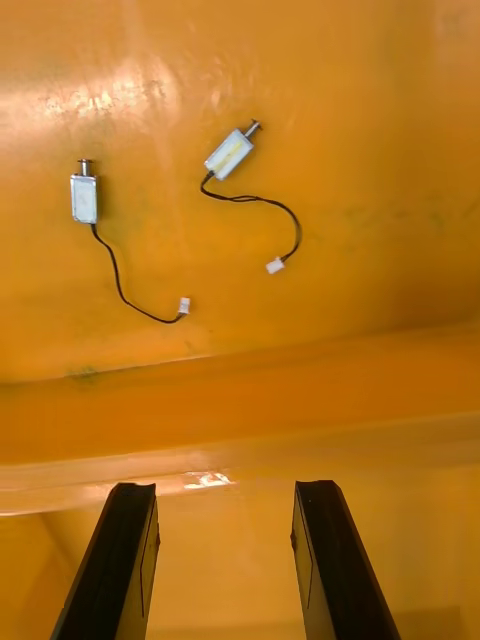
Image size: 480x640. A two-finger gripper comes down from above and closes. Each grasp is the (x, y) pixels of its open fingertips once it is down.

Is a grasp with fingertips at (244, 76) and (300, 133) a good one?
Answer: No

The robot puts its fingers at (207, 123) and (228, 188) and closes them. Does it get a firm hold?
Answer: Yes

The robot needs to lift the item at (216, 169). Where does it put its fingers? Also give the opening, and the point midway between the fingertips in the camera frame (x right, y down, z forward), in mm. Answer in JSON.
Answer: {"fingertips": [[201, 125], [255, 180]], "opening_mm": 34, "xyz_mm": [-1, -71, 178]}

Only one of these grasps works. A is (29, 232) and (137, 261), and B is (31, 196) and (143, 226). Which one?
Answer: B

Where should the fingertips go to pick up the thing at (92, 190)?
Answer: [[54, 187], [124, 192]]

